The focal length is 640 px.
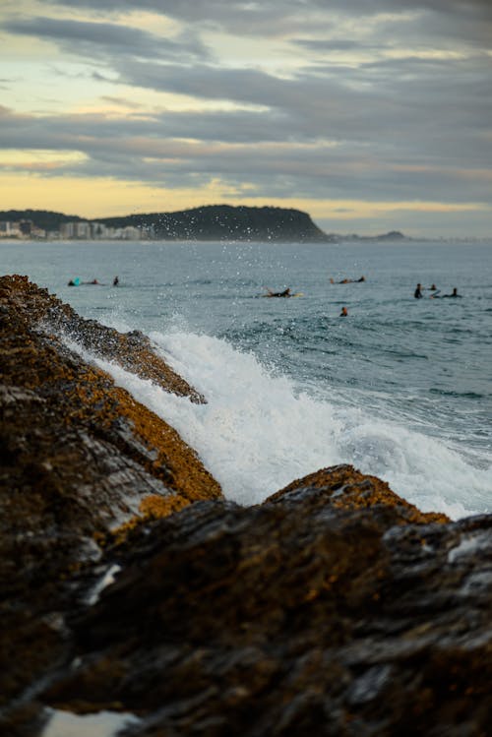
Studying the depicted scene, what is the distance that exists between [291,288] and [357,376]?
4673cm

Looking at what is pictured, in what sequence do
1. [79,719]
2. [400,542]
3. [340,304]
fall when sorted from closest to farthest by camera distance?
1. [79,719]
2. [400,542]
3. [340,304]

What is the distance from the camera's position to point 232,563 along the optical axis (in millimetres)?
4590

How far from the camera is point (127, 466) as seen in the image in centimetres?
628

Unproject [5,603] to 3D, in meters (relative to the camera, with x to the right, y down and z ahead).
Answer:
(-1.74, 1.70, 4.65)

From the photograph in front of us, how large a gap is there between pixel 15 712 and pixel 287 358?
2397 cm

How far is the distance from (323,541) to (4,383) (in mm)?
3763

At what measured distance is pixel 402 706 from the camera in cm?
379

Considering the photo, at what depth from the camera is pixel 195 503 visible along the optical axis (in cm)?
564

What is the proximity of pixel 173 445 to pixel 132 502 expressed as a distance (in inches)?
74.7

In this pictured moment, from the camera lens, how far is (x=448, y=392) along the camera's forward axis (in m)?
22.7

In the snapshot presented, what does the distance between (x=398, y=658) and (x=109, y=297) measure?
173ft

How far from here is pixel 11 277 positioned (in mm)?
10367

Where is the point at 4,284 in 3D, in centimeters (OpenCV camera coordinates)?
(-365, -126, 973)

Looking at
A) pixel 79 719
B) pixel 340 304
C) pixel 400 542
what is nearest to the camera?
pixel 79 719

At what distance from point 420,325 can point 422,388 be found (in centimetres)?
1944

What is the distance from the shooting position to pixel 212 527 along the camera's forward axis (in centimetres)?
493

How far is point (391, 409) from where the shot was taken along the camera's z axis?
63.1 ft

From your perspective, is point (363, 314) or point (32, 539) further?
point (363, 314)

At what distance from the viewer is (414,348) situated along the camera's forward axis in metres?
32.7

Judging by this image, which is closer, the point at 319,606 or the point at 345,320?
the point at 319,606

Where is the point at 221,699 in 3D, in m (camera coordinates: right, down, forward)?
(-0.15, 2.00, 3.89)

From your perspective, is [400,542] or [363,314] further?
[363,314]
